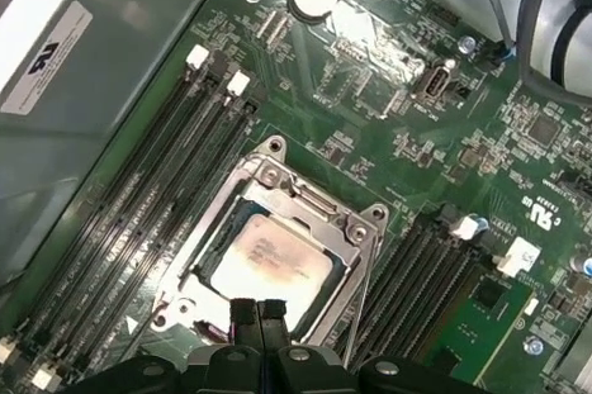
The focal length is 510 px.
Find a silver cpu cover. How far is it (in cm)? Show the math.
Location: (273, 237)
Edge pixels: (199, 221), (341, 315)
Apparent size = sqrt((341 - 199)^2 + (315 - 221)^2) = 170 px
Physical size: about 7.6 cm
Depth = focal length * physical size / apparent size = 510 * 7.6 / 170 = 22.8 cm
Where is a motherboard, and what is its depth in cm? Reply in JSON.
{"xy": [332, 145], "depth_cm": 22.8}
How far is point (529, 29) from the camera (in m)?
0.193
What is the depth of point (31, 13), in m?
0.079
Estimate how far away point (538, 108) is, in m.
0.231
